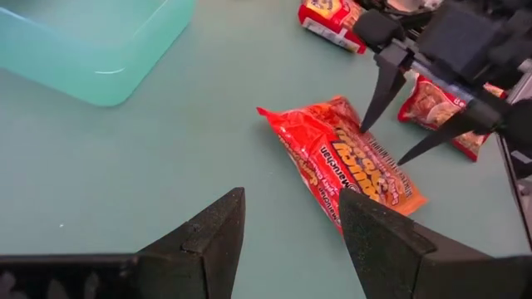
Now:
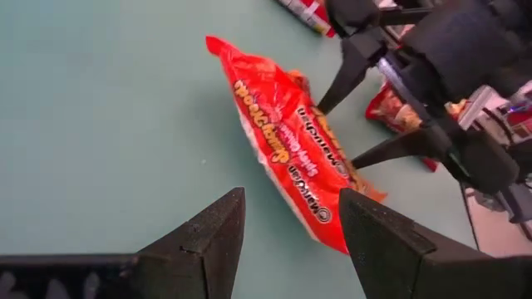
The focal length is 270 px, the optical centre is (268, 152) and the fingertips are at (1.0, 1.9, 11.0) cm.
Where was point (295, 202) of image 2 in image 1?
[327, 211]
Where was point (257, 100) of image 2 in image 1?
[290, 145]
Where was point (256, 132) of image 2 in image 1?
[297, 163]
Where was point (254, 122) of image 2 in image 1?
[294, 157]
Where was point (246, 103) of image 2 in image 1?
[286, 146]
